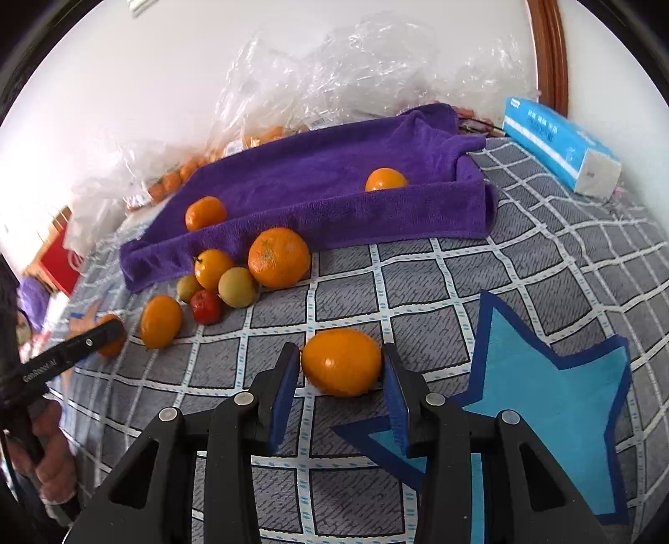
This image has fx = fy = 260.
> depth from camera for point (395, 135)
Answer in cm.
27.9
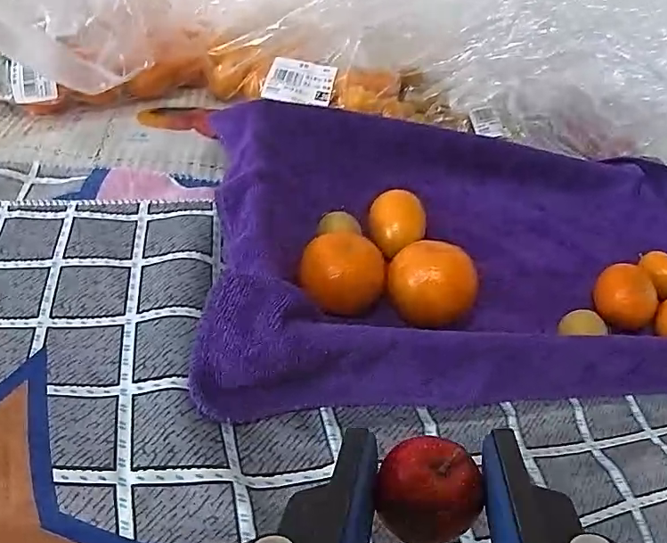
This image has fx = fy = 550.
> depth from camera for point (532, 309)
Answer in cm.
29.5
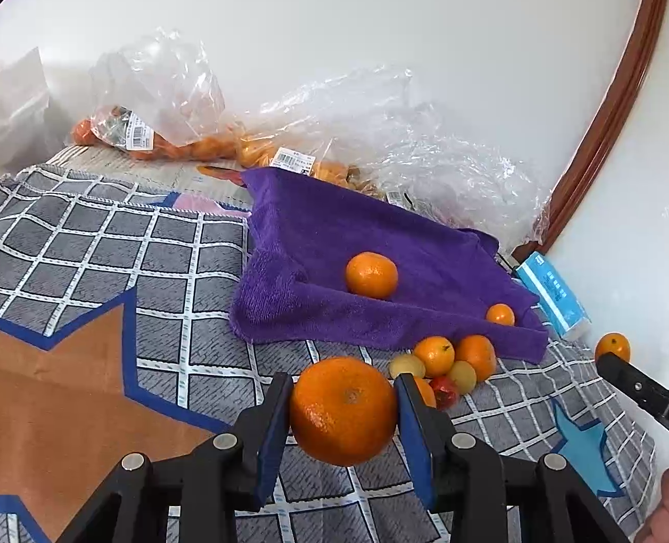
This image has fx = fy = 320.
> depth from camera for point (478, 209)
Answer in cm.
47.0
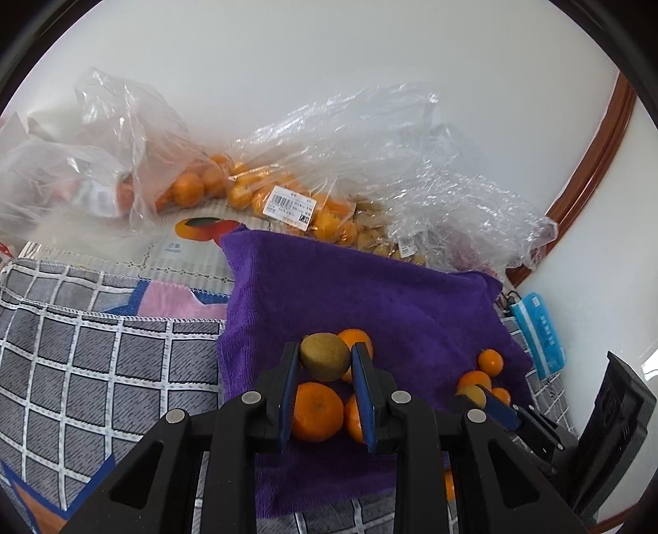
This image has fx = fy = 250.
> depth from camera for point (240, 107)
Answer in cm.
25.8
